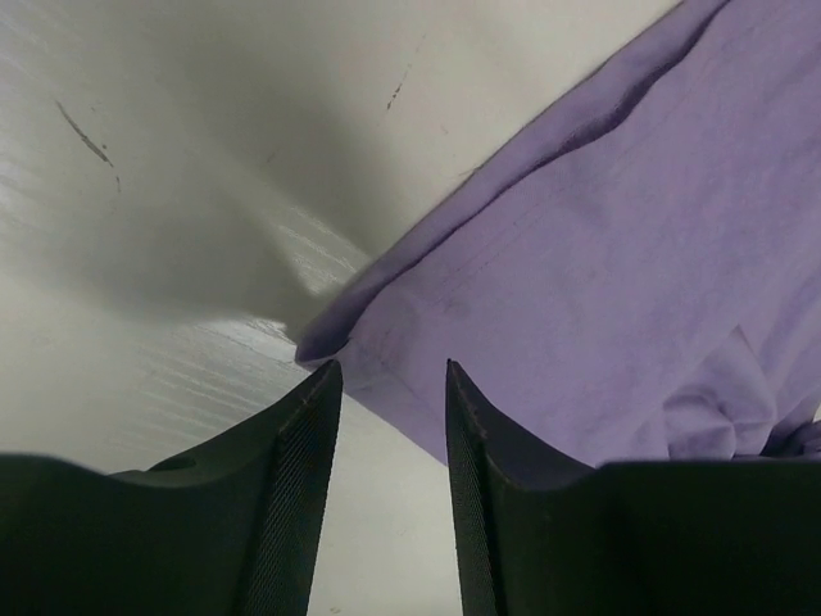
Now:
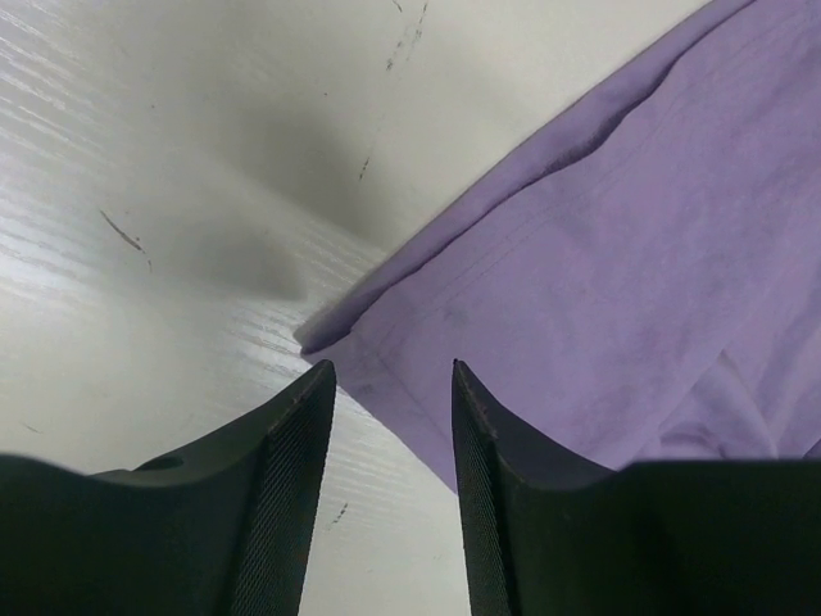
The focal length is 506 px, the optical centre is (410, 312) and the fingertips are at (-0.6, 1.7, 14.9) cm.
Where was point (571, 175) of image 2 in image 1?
[588, 153]
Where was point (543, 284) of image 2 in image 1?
[554, 266]
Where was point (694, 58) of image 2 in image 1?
[732, 15]
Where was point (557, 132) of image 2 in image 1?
[576, 104]
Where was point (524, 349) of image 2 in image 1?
[528, 336]
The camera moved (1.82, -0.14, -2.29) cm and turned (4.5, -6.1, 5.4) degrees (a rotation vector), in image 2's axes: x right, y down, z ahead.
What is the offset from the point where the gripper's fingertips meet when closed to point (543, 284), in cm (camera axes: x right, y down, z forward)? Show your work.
In image 1: (554, 266)
Lens distortion: small
Without the rotation = (554, 266) rotated by (-4.5, 6.1, -5.4) degrees = (610, 289)
Parallax in x = 610 − 543 = 67 px
Pixels from centre = 610 − 410 = 200 px
Depth = (focal length × move right − pixels from centre × move ahead) / parallax = (506 × 1.82 − 200 × (-2.29)) / 67 = (920.92 − (-458)) / 67 = 1378.92 / 67 = 20.6 cm
Right of the camera = (x − centre x) × depth / focal length = (543 − 410) × 20.6 / 506 = 5.4 cm
Down from the camera = (y − centre y) × depth / focal length = (284 − 312) × 20.6 / 506 = -1.1 cm
From the fingertips = (right, down, depth) − fingertips = (5.4, -1.1, 20.6) − (-0.6, 1.7, 14.9) = (6.0, -2.8, 5.7) cm
Between the fingers? no
